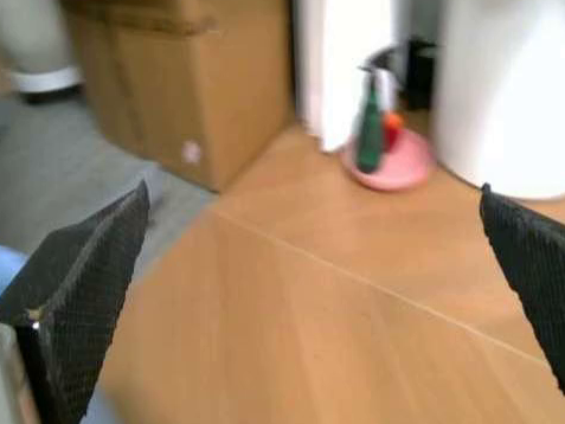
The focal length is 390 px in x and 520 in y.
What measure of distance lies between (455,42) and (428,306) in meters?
0.434

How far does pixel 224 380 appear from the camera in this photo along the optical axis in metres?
0.625

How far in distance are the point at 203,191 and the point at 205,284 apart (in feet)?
0.822

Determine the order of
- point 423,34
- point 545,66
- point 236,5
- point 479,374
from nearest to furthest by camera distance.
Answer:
point 479,374, point 545,66, point 236,5, point 423,34

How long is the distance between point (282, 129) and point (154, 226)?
430 millimetres

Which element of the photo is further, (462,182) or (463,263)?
(462,182)

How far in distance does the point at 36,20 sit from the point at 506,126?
1365 mm

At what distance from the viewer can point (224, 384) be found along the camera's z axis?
0.620 meters

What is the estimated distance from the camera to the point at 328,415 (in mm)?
577

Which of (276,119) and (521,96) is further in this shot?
(276,119)

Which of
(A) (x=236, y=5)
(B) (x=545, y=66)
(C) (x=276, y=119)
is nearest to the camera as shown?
(B) (x=545, y=66)

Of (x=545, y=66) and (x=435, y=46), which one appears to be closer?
(x=545, y=66)

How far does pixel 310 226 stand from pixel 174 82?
0.391 metres

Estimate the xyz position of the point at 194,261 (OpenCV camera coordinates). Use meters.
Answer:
(-0.187, 0.078, 0.804)

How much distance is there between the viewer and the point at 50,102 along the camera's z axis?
139.1 centimetres

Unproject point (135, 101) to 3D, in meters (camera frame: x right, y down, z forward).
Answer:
(-0.380, -0.214, 0.957)

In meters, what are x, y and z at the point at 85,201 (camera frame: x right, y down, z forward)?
(-0.514, -0.020, 0.971)

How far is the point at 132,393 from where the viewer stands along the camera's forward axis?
2.037ft

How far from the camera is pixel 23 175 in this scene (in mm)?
1075

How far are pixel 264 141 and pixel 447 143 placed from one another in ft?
1.530

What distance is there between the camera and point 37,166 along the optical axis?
110.0 centimetres

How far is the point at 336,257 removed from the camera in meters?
0.778

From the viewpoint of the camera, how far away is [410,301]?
697mm
